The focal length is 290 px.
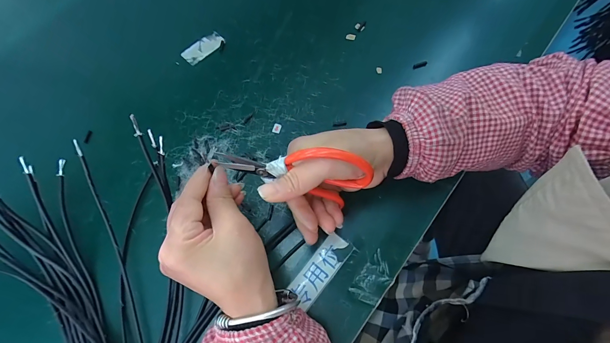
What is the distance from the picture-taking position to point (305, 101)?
0.356 meters

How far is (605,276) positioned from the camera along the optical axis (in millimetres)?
173

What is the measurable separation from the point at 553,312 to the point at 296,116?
288 mm

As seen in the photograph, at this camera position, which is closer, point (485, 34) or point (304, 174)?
point (304, 174)

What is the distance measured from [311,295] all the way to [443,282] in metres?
0.283

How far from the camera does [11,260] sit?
28.6 cm

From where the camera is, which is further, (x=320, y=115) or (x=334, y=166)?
(x=320, y=115)

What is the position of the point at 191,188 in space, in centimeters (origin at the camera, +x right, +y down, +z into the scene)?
(-8.6, 1.3, 21.7)

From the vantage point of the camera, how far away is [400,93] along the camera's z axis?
26.7 cm

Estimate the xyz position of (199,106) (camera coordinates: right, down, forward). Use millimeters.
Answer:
(-133, -82, 361)

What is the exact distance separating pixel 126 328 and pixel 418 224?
308 millimetres

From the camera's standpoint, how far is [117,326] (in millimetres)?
271

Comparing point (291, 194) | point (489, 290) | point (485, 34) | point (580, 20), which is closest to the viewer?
point (291, 194)

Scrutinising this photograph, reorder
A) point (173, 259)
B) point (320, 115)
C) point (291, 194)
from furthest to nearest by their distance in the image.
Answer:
point (320, 115), point (291, 194), point (173, 259)

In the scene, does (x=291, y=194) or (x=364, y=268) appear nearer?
(x=291, y=194)

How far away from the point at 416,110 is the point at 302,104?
0.152m

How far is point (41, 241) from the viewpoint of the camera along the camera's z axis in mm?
287

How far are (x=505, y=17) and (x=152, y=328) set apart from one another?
1203 mm

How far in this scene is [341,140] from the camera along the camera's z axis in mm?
231

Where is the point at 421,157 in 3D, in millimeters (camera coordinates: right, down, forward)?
(100, -12, 245)

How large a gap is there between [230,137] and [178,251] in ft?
0.583

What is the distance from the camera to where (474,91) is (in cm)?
26.0

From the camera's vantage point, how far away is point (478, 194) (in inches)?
16.65
